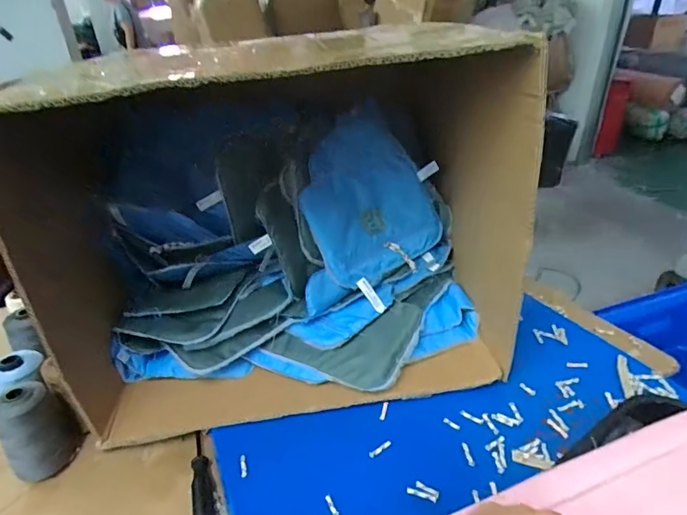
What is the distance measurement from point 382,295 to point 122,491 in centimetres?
42.7

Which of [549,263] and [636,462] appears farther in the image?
[549,263]

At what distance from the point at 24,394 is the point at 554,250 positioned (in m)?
1.95

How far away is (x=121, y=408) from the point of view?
1.873 ft

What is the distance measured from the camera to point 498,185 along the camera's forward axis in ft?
1.87

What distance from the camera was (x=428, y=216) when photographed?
2.469ft

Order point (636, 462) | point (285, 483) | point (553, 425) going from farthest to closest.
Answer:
point (553, 425), point (285, 483), point (636, 462)

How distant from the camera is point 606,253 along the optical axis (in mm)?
1893

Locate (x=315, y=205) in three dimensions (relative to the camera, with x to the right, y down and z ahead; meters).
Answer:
(-0.043, -0.078, 0.674)

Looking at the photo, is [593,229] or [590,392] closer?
[590,392]

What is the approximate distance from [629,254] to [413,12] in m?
1.60

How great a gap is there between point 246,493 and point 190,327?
0.24 meters

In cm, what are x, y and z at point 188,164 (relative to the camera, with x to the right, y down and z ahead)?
(-22.4, -13.4, 63.7)

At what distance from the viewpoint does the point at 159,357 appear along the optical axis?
633 mm

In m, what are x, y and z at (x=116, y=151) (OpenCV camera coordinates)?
(-0.301, -0.141, 0.579)

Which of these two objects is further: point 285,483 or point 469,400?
point 469,400

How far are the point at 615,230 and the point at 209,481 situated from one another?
1.90 meters

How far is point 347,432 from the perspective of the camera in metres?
0.55

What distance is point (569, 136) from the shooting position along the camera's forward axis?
2441 mm

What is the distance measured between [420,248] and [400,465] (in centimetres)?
34.3

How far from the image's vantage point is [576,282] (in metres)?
1.93

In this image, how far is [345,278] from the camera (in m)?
0.67

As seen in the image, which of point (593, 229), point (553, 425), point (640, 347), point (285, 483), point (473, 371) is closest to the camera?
point (285, 483)
